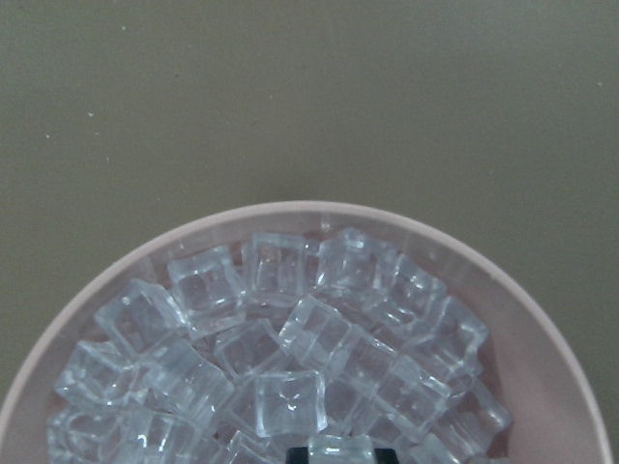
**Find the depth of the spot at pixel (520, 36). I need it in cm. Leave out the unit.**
24.7

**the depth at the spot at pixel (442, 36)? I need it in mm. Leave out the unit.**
246

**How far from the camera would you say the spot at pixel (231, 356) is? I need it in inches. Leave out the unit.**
7.0

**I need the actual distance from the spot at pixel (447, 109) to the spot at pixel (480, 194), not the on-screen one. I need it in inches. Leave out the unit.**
2.0

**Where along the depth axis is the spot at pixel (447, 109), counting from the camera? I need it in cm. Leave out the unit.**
24.5

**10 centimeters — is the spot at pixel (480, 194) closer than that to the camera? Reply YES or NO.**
NO.

